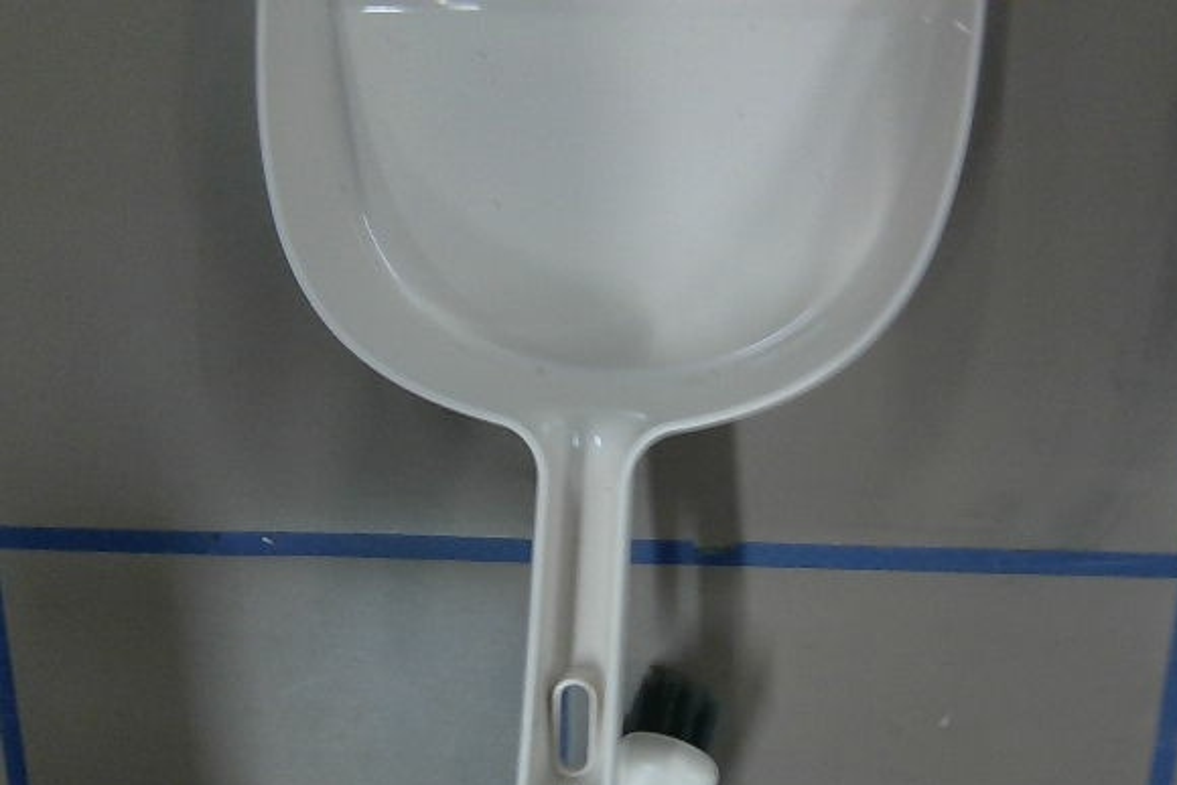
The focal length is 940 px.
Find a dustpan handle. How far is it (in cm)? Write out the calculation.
Location: (571, 735)
Edges: (531, 629), (622, 633)
Size in the image = √((622 - 531)² + (633 - 629)²) = 91 px
Physical size ≈ 2.9 cm
Distance = focal length × physical size / size in the image = 940 × 2.9 / 91 = 30.0 cm
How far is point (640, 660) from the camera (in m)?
0.379
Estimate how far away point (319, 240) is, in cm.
32.8
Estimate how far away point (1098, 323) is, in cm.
33.9
